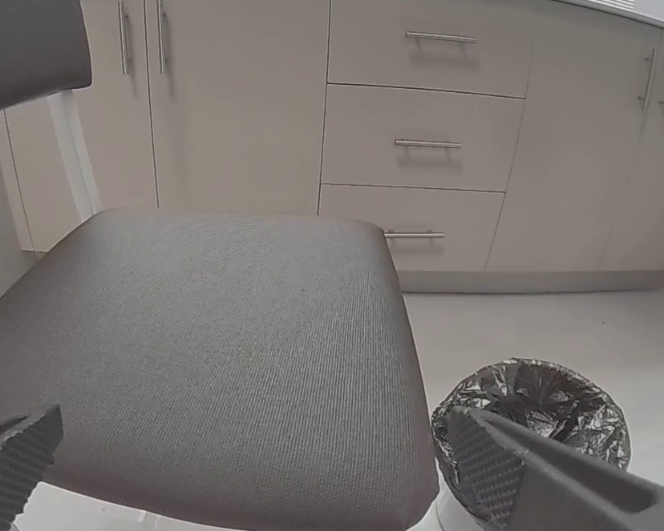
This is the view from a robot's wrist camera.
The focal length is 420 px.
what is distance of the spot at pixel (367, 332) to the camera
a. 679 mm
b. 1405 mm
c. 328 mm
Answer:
c. 328 mm
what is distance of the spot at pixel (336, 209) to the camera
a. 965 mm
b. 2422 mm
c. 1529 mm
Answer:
a. 965 mm
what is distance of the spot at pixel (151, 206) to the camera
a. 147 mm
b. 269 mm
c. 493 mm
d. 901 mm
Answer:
d. 901 mm
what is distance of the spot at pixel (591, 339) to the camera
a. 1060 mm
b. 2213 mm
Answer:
a. 1060 mm
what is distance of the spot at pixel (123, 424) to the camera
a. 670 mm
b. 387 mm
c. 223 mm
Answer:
c. 223 mm
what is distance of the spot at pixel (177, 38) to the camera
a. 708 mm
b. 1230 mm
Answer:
a. 708 mm
